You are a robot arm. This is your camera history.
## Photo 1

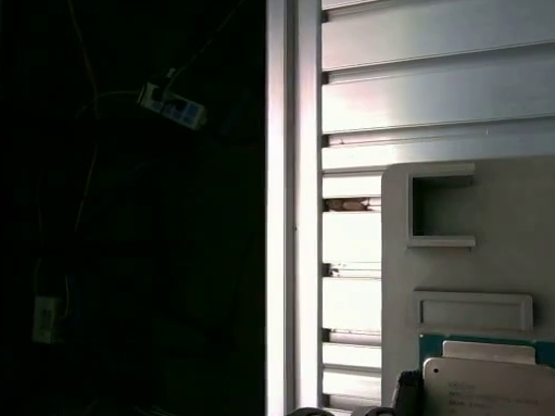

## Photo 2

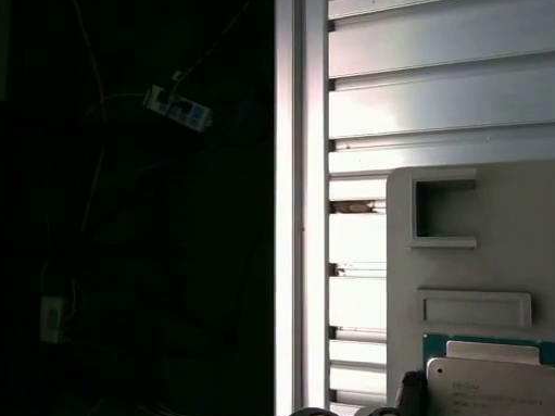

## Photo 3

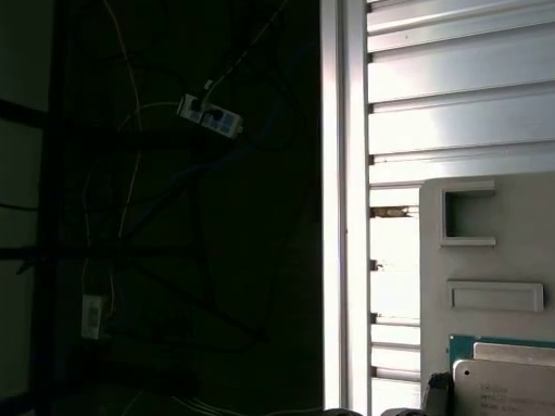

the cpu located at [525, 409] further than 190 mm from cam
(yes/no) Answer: no
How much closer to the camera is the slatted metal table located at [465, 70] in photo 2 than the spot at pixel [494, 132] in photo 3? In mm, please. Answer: 41 mm
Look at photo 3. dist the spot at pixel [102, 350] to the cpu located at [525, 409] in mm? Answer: 1482 mm
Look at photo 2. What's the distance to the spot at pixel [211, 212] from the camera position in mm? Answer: 1193 mm
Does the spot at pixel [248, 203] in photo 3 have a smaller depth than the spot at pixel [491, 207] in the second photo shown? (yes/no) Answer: no
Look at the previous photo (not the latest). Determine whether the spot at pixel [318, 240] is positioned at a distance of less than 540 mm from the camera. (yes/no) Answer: yes
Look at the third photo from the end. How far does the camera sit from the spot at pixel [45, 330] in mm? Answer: 1398 mm
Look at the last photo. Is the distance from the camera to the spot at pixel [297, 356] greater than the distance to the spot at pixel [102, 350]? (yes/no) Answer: no
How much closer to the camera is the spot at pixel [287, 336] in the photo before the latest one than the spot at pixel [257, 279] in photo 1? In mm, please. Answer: 836 mm
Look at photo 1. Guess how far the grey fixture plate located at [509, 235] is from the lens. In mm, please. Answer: 209 mm
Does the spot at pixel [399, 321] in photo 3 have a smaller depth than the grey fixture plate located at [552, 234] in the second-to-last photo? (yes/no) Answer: no
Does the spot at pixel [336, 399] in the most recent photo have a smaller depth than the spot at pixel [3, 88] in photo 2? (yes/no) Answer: yes
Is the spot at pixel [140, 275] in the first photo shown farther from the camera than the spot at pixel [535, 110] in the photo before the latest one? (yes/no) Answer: yes
